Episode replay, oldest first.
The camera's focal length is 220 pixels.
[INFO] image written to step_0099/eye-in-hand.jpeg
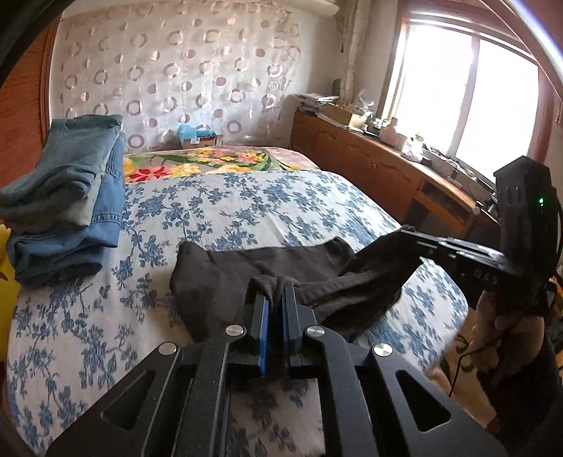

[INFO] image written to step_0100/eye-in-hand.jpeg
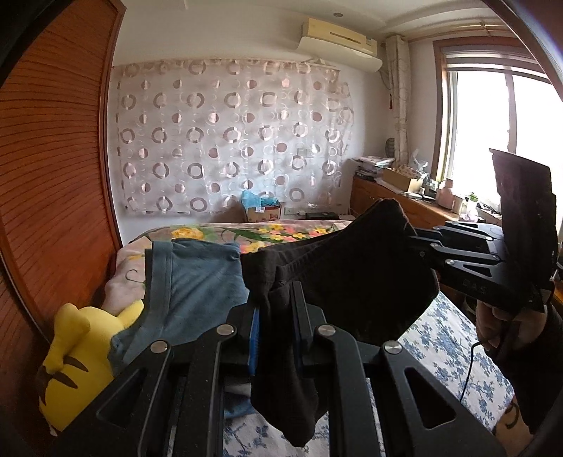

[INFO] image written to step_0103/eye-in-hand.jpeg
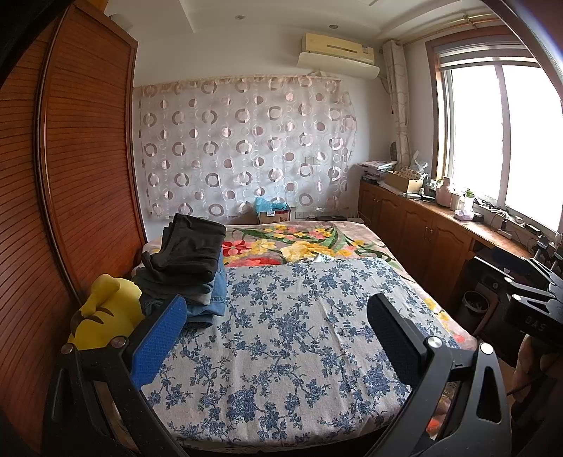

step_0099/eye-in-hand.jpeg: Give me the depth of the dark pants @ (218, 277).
7.5 inches
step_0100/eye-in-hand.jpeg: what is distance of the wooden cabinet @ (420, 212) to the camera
52.8 inches
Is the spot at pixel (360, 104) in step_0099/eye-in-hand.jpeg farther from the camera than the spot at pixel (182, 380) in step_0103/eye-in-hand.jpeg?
yes
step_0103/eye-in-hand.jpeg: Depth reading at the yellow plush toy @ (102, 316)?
16.9 inches
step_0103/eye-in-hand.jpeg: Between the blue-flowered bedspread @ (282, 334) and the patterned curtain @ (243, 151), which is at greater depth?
the patterned curtain
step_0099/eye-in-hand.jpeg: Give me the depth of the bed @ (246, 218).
12.6 inches
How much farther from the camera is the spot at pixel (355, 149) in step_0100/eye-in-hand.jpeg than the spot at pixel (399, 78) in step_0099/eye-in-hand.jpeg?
26.5 inches
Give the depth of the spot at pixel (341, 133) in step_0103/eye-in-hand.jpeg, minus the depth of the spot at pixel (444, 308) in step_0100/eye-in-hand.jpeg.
61.4 inches
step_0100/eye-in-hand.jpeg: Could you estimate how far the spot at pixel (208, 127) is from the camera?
61.3 inches
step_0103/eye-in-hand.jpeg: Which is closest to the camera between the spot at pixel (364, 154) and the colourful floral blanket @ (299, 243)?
the colourful floral blanket @ (299, 243)
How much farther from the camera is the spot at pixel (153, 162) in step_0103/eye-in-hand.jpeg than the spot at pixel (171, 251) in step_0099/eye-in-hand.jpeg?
61.0 inches
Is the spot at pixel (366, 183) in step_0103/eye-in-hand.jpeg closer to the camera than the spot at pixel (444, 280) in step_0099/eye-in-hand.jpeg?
no
